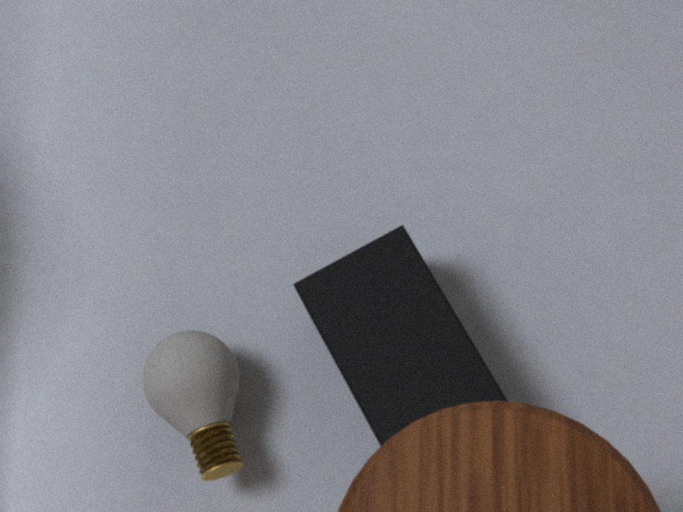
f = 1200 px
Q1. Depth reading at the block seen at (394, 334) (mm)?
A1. 304 millimetres

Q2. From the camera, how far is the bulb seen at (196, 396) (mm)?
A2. 311 millimetres

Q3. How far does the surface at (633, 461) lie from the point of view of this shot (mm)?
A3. 313 millimetres

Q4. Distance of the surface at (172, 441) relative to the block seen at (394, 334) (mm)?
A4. 73 millimetres

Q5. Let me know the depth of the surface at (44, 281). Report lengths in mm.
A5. 352 millimetres

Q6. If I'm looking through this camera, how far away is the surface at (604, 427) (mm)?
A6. 317 millimetres

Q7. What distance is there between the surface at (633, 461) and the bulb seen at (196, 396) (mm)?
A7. 115 millimetres

